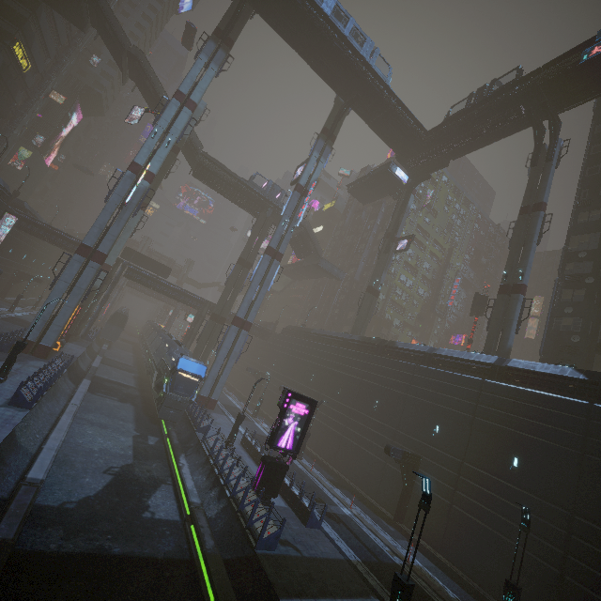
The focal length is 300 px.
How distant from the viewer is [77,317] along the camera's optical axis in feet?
114

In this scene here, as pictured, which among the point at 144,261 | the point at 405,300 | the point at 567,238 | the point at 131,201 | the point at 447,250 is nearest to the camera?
the point at 131,201

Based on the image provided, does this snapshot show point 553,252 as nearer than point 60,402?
No

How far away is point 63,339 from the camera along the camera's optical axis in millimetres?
31266

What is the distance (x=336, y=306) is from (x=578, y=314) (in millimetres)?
37284

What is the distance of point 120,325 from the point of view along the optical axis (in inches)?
1964

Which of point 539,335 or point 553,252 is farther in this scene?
point 553,252

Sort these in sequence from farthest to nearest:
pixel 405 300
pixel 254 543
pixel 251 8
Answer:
pixel 405 300
pixel 251 8
pixel 254 543

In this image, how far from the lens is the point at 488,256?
74.3 metres

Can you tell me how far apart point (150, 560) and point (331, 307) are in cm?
5135

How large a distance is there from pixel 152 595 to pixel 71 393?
1910cm

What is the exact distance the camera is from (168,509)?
14414 millimetres

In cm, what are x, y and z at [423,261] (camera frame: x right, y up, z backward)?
(2664, 847, -6531)

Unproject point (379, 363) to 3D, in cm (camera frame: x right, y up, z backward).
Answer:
(819, -654, -3102)

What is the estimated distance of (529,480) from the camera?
703 inches

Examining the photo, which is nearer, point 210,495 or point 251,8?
point 210,495

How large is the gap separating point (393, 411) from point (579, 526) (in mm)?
13386

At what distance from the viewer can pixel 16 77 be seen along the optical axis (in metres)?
42.2

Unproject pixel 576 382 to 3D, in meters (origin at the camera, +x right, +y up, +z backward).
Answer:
(16.82, -5.02, -18.34)

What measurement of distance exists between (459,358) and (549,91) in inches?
1101

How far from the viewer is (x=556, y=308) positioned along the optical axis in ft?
95.9

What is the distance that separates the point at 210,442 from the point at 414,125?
42.8 m

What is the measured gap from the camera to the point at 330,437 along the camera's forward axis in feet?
106
